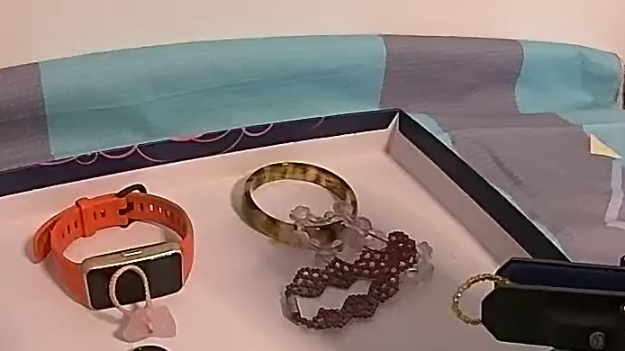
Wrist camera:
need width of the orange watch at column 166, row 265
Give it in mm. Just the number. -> 69
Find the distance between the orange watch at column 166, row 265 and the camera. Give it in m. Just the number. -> 0.230
